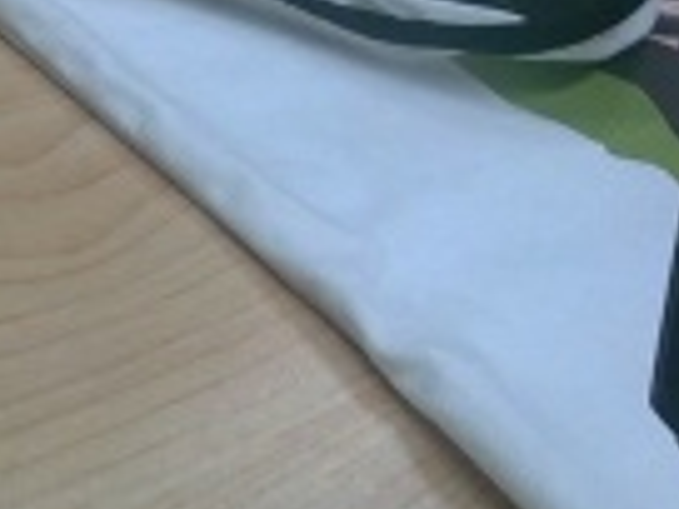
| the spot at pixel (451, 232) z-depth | 19.9cm. |
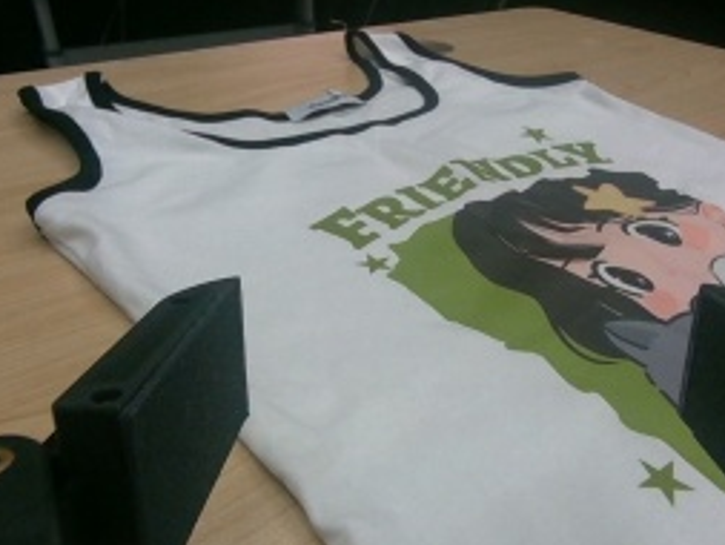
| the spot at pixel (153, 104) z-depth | 39.8cm. |
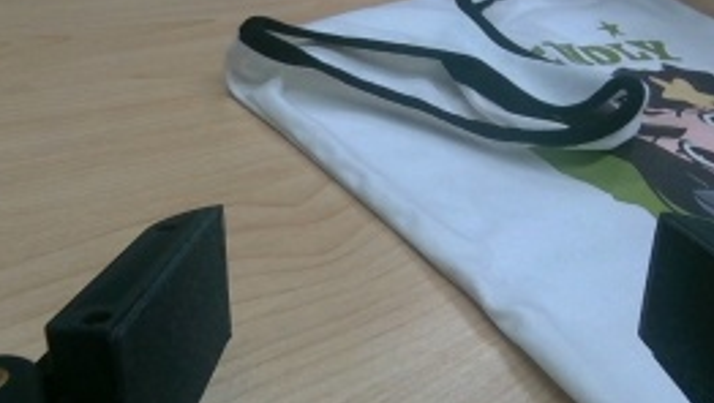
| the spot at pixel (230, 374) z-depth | 14.7cm. |
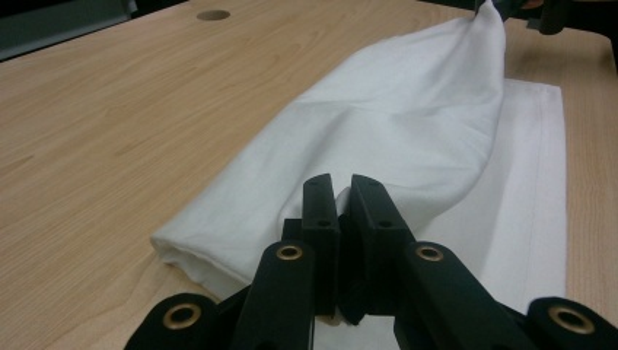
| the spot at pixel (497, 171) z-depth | 23.7cm. |
